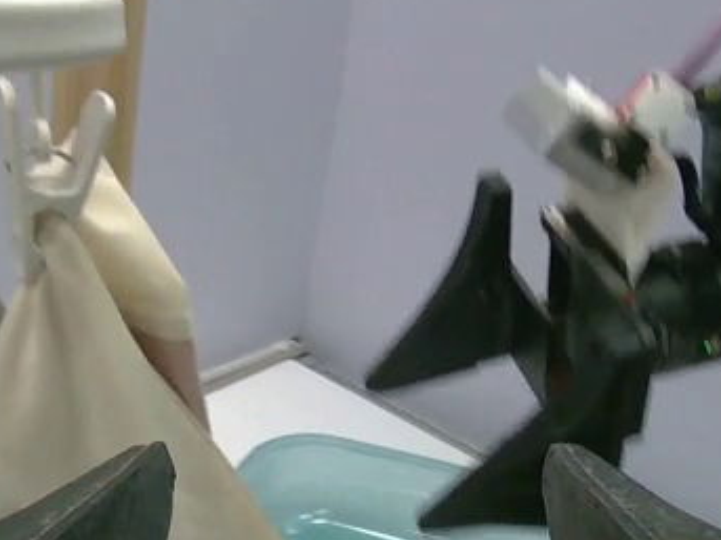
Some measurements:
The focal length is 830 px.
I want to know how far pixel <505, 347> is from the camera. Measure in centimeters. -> 41.1
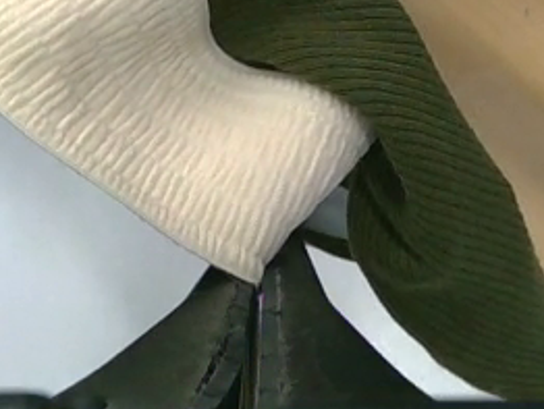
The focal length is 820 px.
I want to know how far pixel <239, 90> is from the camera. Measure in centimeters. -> 13.3
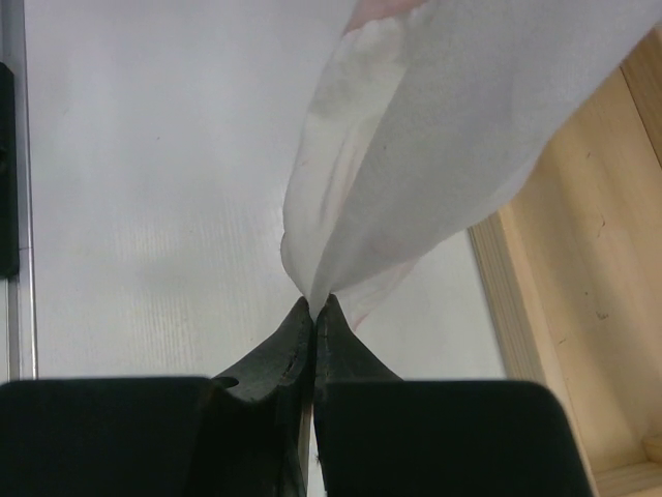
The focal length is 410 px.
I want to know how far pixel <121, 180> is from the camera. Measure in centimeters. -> 35.5
